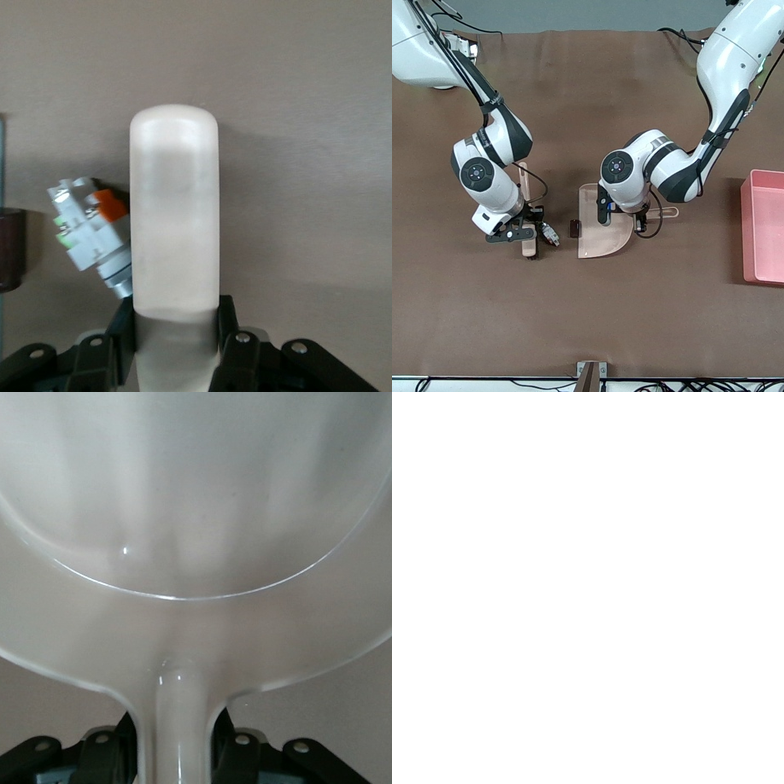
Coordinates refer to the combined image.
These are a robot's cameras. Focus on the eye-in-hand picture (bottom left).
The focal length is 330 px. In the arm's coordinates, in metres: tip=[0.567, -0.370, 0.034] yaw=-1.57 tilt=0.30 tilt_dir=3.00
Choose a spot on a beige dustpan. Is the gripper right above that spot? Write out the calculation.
Beige dustpan: at (180, 504)
Where the gripper would land: (179, 725)
Gap right in the picture ≈ 0.002 m
Gap up in the picture ≈ 0.102 m
Picture right, in the arm's axes = (cos(yaw), sin(yaw)) = (cos(-1.57), sin(-1.57)) = (0.001, -1.000)
Picture up, in the arm's axes = (-sin(yaw), cos(yaw)) = (1.000, 0.001)
Move = gap right · picture right + gap up · picture up = 0.002 · (0.001, -1.000) + 0.102 · (1.000, 0.001) = (0.102, -0.002) m
New position = tip + move = (0.567, -0.370) + (0.102, -0.002) = (0.669, -0.372) m
Distance to move = √(0.102² + (-0.002)²) = 0.102 m
Lined up (within 0.02 m)? 0.102 ≥ 0.02, so no
